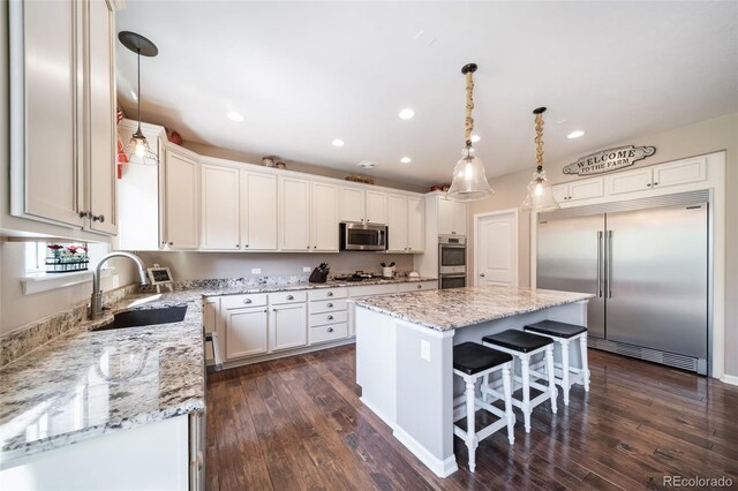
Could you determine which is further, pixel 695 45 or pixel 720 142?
pixel 720 142

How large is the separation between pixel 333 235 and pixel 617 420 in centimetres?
340

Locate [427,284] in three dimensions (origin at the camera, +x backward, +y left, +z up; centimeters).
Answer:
(-451, -97, -65)

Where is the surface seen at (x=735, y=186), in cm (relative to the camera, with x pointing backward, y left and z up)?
(-260, -353, 57)

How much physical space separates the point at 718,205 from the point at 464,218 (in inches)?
114

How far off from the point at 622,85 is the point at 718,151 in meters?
1.60

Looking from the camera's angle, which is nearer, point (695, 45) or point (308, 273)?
point (695, 45)

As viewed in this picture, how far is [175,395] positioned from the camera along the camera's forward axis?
795 millimetres

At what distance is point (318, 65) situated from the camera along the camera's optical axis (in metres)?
1.92

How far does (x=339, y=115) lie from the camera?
104 inches

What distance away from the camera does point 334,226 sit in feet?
13.1

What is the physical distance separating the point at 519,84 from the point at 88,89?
261 cm

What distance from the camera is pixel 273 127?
287cm

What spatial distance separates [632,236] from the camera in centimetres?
317

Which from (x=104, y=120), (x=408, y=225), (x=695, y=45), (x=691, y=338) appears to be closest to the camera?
(x=104, y=120)

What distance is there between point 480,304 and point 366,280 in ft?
7.20

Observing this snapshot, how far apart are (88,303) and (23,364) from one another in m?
0.92

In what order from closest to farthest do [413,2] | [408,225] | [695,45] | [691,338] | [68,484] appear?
[68,484] → [413,2] → [695,45] → [691,338] → [408,225]

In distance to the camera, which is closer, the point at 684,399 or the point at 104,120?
the point at 104,120

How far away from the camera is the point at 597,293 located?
342cm

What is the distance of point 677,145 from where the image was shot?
9.53 ft

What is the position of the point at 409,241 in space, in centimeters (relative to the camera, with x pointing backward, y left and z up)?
(-472, -72, 7)

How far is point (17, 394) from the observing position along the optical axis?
80cm
